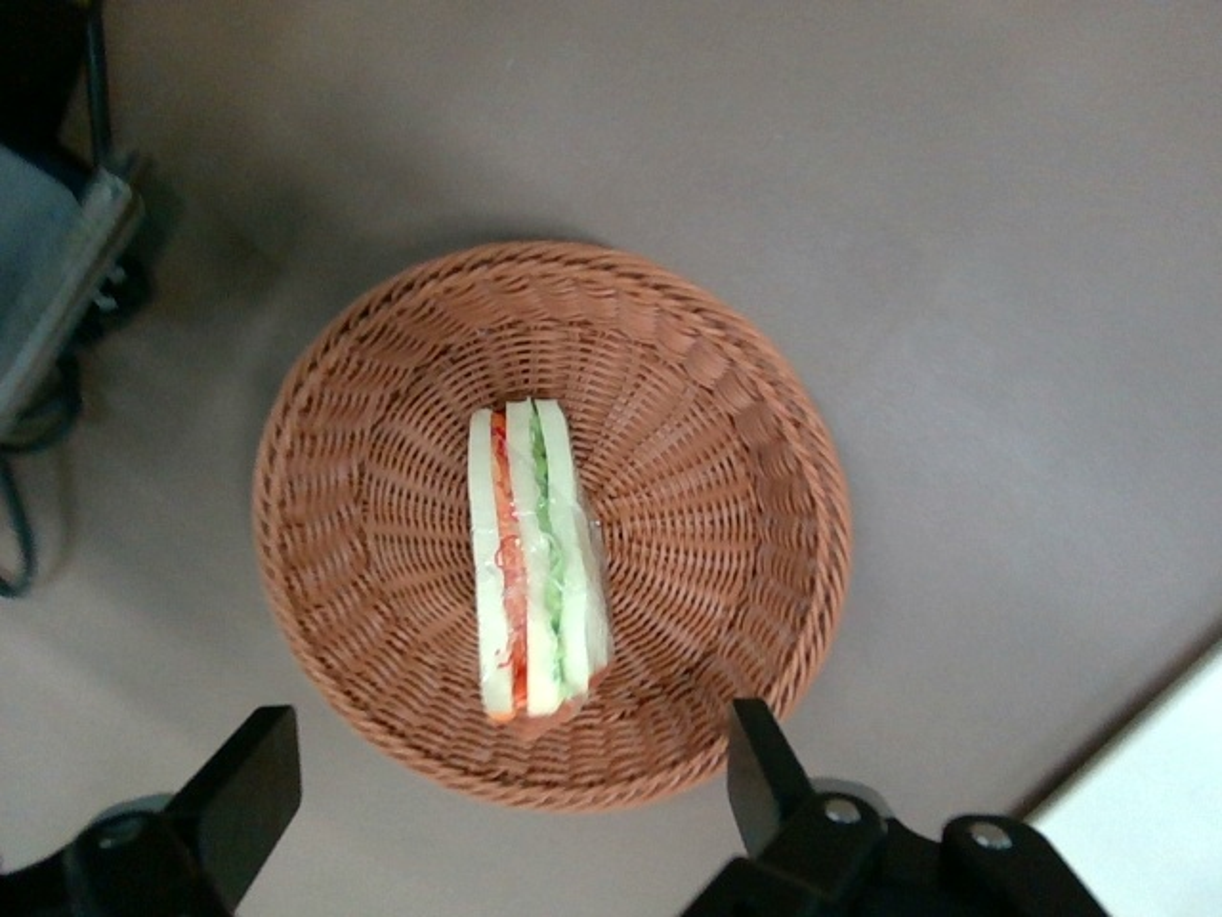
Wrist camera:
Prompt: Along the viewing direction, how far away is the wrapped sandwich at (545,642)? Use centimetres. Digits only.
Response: 30.2

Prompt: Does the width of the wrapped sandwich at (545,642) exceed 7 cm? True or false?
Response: false

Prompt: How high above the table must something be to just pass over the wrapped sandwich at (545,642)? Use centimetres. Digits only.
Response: 13.0

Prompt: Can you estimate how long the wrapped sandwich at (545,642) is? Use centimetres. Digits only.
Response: 14.8

